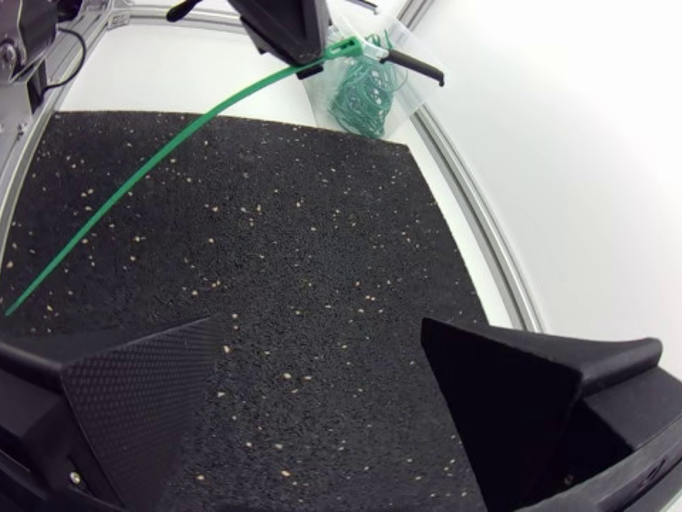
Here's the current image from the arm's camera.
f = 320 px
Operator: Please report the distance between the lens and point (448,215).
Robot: It's 0.538 m away.
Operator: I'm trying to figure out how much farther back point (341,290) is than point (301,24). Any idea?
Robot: Around 0.247 m, I think.
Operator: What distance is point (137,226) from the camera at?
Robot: I'd estimate 0.275 m.
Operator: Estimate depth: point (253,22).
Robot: Roughly 0.106 m.
